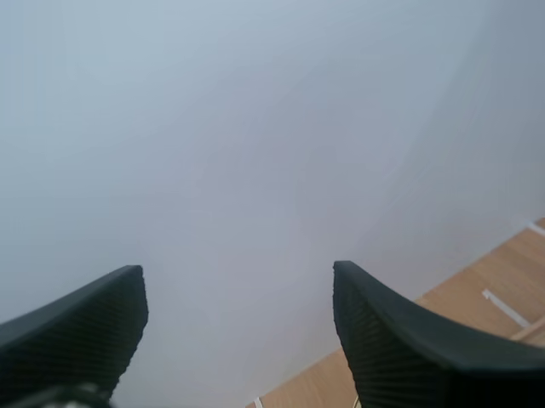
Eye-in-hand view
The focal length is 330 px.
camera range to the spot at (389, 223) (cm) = 50.9
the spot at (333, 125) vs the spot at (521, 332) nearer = spot at (333, 125)
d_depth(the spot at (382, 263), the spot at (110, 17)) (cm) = 24.8
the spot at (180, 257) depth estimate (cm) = 42.4
